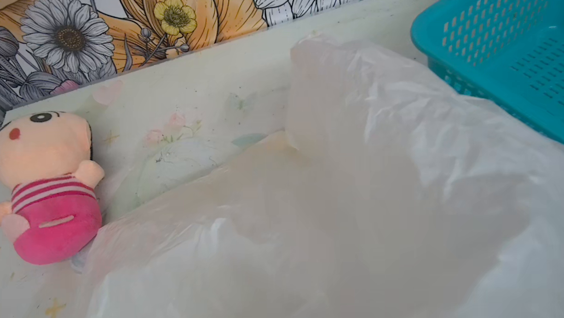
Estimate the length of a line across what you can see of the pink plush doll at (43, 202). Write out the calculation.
Actual span ≈ 16.1 cm
Edges: (34, 114), (50, 263)
Apparent span = √((50 - 34)² + (263 - 114)²) = 150 px
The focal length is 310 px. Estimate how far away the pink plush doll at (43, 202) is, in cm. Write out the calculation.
Depth = focal length · actual span / apparent span = 310 · 16.1 / 150 = 33.3 cm
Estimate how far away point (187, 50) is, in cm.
52.7
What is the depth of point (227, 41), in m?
0.516
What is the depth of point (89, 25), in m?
0.468
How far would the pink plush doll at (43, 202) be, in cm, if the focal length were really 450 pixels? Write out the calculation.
Depth = focal length · actual span / apparent span = 450 · 16.1 / 150 = 48.3 cm
